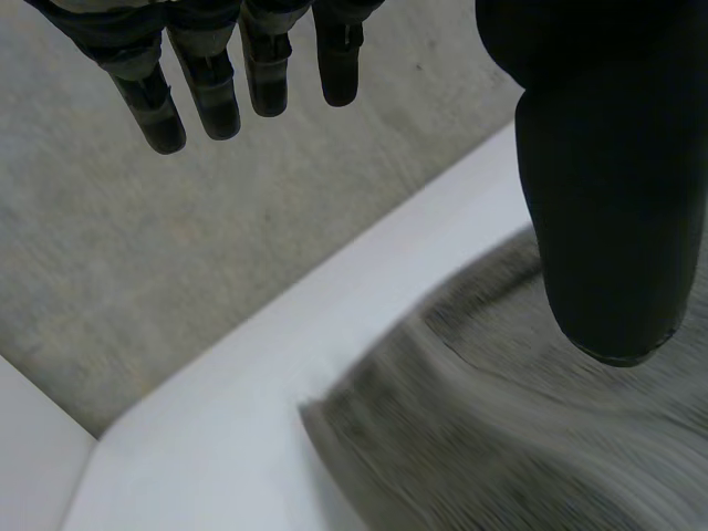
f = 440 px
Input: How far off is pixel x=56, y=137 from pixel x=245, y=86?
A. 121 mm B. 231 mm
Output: B
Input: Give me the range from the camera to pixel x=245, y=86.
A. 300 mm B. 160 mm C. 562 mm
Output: C
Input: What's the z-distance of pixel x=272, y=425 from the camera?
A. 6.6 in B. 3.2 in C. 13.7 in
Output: C
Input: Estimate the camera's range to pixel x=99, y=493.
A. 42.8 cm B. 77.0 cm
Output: A
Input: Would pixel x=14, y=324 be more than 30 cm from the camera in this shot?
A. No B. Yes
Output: B
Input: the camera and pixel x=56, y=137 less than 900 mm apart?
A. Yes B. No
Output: A
